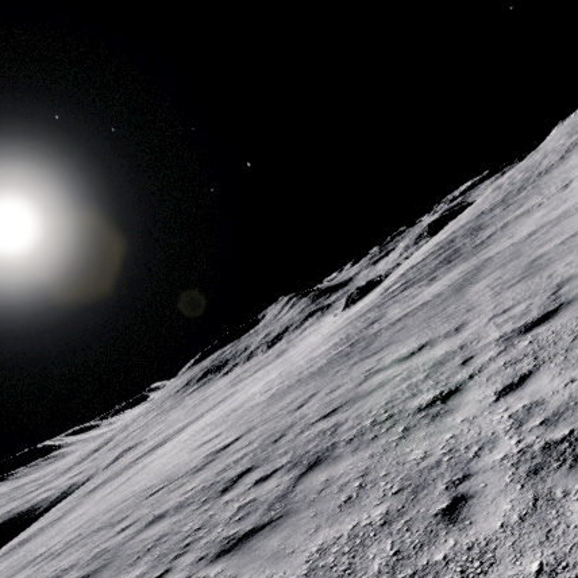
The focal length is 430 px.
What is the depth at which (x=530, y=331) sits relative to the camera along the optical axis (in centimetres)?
724

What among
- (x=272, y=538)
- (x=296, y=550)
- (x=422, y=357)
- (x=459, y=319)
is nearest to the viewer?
(x=296, y=550)

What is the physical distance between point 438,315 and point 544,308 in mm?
5141

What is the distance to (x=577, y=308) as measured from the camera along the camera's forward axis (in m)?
7.02

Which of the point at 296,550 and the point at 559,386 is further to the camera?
the point at 559,386

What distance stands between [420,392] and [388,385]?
1.44 m

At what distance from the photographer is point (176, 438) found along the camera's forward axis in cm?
4788

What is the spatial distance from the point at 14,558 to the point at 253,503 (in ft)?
134

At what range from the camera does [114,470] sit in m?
55.1

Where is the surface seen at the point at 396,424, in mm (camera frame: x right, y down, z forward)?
(1560, 2050, 6485)

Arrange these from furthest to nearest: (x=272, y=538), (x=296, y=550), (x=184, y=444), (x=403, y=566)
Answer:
(x=184, y=444)
(x=272, y=538)
(x=296, y=550)
(x=403, y=566)

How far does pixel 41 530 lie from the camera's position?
4179 cm

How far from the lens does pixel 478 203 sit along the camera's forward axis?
60362 millimetres

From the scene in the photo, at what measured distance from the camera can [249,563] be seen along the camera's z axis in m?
4.63

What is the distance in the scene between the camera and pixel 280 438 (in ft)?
30.3

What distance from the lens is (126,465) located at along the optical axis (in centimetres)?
5292

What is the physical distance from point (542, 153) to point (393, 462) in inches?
2425

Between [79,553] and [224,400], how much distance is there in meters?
49.2

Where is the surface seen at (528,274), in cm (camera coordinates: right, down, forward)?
(574, -26, 1130)

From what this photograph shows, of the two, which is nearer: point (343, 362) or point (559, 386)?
point (559, 386)

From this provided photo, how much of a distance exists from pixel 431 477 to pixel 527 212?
25.5 m

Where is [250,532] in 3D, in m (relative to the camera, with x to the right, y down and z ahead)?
(-0.52, 3.22, 5.39)
